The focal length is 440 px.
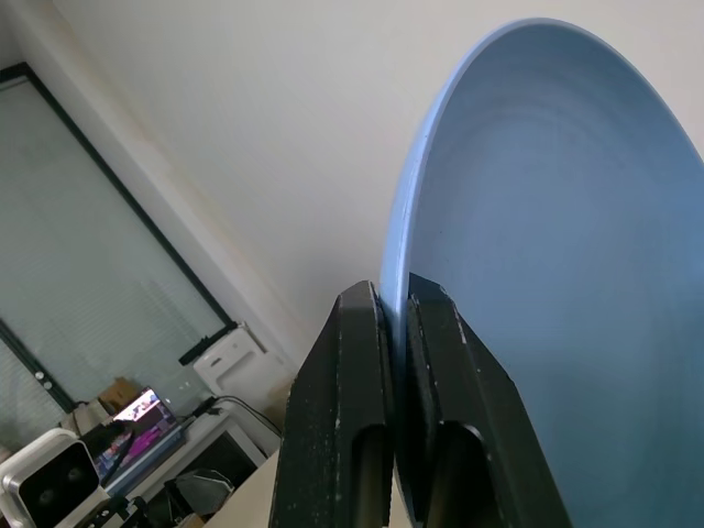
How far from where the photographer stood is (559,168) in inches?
6.23

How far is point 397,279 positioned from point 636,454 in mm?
148

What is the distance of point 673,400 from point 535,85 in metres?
0.136

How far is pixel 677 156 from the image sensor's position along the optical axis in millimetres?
178

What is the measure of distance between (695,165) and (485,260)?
11.8 centimetres

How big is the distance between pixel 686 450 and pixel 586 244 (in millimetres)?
86

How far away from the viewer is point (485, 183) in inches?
5.39

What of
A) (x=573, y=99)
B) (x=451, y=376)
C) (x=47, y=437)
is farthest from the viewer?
(x=47, y=437)

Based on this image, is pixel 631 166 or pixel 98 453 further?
pixel 98 453

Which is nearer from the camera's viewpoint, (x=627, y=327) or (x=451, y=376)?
(x=451, y=376)

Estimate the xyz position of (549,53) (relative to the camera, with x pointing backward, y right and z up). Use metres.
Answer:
(-0.137, 0.066, 0.067)

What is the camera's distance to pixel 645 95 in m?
0.165

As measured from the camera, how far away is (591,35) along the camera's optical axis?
14.1cm

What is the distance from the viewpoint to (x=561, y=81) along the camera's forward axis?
0.148 m

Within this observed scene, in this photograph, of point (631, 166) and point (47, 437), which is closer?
point (631, 166)

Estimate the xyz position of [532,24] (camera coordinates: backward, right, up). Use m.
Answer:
(-0.125, 0.056, 0.070)

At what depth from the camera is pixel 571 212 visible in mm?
163

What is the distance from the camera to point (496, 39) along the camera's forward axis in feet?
0.382

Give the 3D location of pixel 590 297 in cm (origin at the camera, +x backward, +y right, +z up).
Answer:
(-16.8, 9.7, -1.4)

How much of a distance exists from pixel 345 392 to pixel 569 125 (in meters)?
0.143

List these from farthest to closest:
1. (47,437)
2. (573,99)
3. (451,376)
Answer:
1. (47,437)
2. (573,99)
3. (451,376)

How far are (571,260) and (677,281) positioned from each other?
0.059 m

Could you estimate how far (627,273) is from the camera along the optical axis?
0.178 meters
